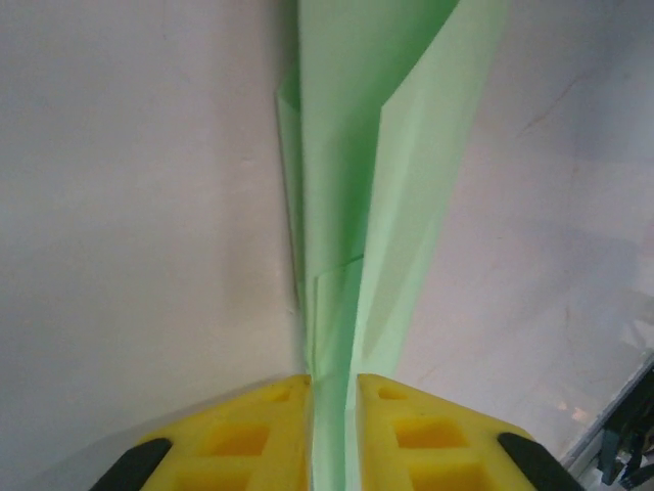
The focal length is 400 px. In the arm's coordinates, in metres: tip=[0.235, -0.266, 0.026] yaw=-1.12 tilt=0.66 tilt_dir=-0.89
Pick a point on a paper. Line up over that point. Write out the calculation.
Paper: pixel (393, 71)
Going straight down, the gripper lands at: (318, 381)
Error right in the image ≈ 0.023 m
Error up in the image ≈ 0.071 m
Image right, in the arm's axes = (cos(yaw), sin(yaw)) = (cos(-1.12), sin(-1.12)) = (0.436, -0.900)
Image up, in the arm's axes = (-sin(yaw), cos(yaw)) = (0.900, 0.436)
Move = error right * image right + error up * image up = 0.023 * (0.436, -0.900) + 0.071 * (0.900, 0.436) = (0.074, 0.010) m
Goal = tip + move = (0.235, -0.266) + (0.074, 0.010) = (0.309, -0.256) m
Distance to move = sqrt(0.074^2 + 0.010^2) = 0.075 m
Lined up already (within 0.02 m)? 0.075 >= 0.02, so no
